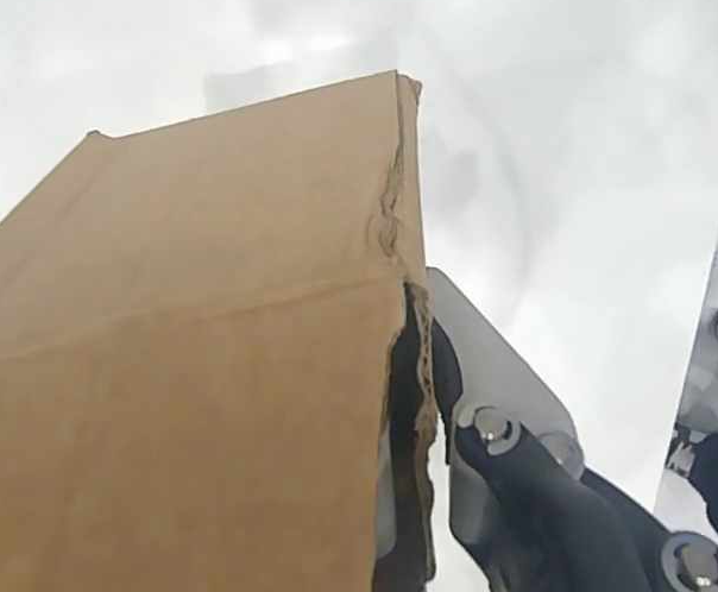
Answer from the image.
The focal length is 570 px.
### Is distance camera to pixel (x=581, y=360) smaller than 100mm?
no

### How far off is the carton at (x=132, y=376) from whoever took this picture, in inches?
3.0in

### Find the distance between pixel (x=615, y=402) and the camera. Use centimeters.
32.9cm

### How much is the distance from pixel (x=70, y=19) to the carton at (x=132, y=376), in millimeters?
216mm

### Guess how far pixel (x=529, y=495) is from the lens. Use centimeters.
7.9cm

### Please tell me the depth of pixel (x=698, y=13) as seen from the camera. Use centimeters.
24.4cm

